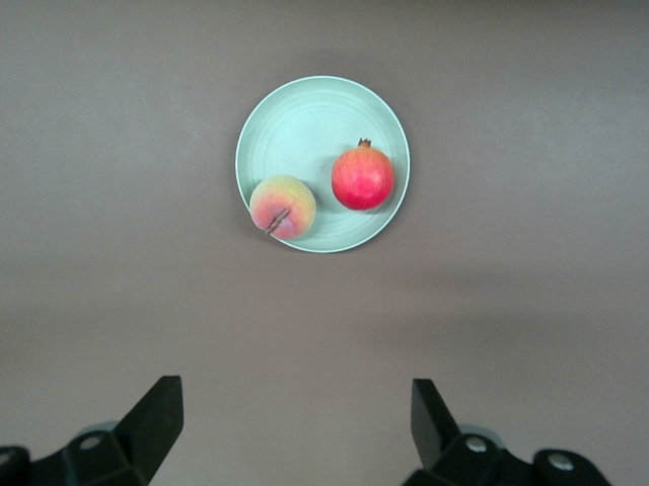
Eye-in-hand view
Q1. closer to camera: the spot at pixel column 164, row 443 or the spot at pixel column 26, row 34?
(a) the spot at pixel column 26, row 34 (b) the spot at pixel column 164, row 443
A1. b

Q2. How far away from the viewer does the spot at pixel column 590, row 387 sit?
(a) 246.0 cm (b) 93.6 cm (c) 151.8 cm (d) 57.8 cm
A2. d

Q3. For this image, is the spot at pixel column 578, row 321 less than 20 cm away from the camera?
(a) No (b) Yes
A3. a

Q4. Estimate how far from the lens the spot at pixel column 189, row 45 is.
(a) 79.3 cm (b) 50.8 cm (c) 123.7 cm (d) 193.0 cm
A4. b

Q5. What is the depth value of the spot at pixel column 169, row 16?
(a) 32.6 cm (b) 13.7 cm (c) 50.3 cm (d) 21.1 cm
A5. c

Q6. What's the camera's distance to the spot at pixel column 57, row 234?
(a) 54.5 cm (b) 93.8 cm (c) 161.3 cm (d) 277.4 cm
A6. a

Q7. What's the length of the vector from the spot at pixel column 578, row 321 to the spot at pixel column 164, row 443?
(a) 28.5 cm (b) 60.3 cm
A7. b

